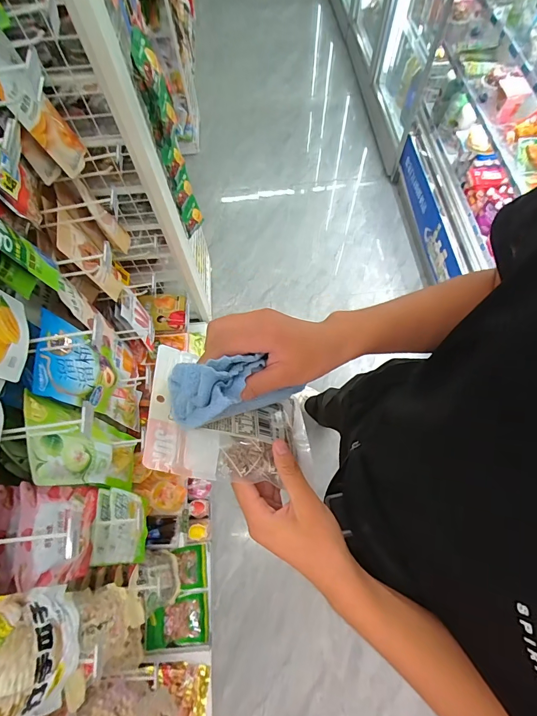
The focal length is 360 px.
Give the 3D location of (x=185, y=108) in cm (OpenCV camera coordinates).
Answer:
(-46.4, -140.0, 200.7)

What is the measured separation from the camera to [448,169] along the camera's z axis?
171.9cm

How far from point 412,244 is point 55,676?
6.900 ft

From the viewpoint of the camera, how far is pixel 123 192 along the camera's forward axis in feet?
3.32

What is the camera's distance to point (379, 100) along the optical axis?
204.3 cm

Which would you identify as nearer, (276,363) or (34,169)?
(276,363)

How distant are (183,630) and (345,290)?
155.7 centimetres

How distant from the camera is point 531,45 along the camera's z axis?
1.13m

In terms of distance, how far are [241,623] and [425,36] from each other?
2792 mm

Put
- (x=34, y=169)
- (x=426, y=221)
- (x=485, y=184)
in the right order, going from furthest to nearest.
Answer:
(x=426, y=221) > (x=485, y=184) > (x=34, y=169)

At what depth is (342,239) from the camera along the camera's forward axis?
2.01 meters

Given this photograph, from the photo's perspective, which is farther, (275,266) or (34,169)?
(275,266)

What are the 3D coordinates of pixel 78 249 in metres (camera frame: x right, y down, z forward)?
(-0.446, -0.255, 0.843)

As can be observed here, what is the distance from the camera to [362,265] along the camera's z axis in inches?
79.33

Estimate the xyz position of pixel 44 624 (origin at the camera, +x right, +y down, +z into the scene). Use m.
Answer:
(-0.309, 0.366, 0.497)

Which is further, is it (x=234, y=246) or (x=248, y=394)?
(x=234, y=246)

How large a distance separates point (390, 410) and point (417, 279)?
1.62 m

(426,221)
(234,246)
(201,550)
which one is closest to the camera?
(201,550)

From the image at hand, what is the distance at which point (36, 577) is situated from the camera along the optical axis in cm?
57.7

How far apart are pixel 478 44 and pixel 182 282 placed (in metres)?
1.57

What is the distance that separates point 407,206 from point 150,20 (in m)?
1.51

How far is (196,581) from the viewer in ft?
4.14

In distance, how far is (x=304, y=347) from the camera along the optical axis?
0.33 meters
